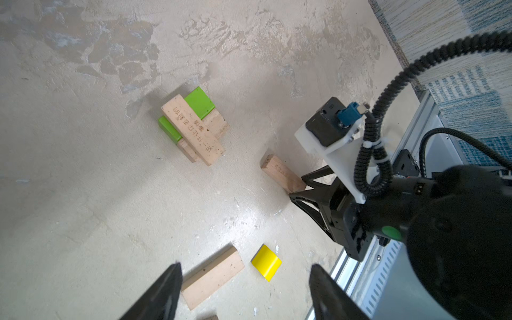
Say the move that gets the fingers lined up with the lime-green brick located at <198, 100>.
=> left by 5.3 centimeters / up by 4.6 centimeters
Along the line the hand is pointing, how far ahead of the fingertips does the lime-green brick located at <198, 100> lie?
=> 15.4 centimeters
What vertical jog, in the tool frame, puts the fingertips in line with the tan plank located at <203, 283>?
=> down by 13.5 centimeters
